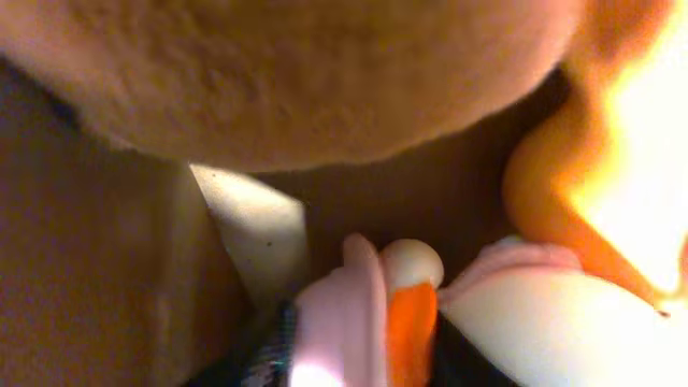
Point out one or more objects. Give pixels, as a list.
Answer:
- brown plush [290, 75]

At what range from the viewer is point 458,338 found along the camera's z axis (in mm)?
70

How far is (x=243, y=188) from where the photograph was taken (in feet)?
0.398

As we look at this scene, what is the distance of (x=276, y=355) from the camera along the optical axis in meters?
0.078

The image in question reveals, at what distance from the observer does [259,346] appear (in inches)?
2.66

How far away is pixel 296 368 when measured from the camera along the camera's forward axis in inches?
3.22

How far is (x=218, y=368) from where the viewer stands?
6.0 cm
